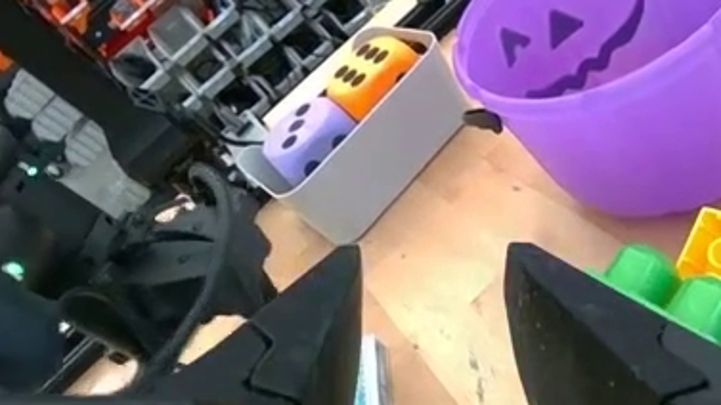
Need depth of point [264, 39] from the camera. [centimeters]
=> Somewhere near 224.7 centimeters.
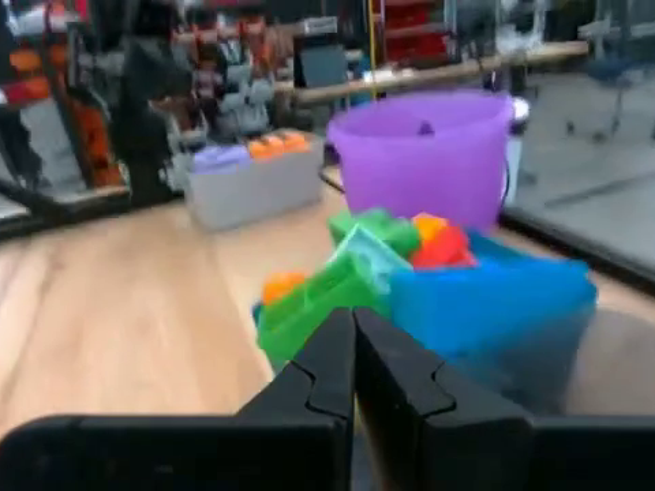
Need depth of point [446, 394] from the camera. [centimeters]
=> Somewhere near 6.3 centimeters.
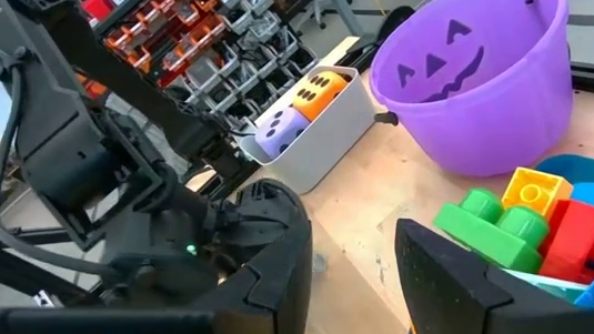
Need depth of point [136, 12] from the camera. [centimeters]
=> Somewhere near 201.8 centimeters.
